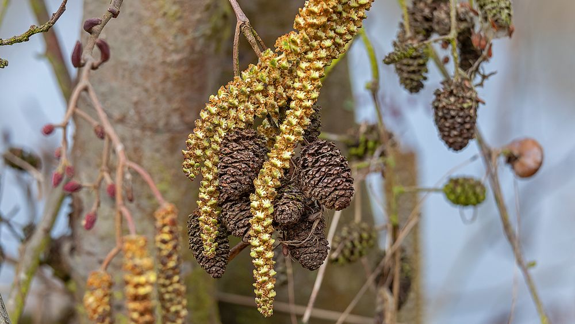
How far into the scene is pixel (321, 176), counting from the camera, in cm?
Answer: I'd say 19.2 cm.
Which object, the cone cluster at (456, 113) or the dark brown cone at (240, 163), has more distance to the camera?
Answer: The cone cluster is further.
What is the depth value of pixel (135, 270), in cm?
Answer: About 21.6 cm.
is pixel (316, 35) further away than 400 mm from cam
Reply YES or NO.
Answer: NO
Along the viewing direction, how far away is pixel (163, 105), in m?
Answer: It's about 0.317 m away.
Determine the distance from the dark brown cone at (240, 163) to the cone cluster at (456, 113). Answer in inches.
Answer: It's about 3.1 in.
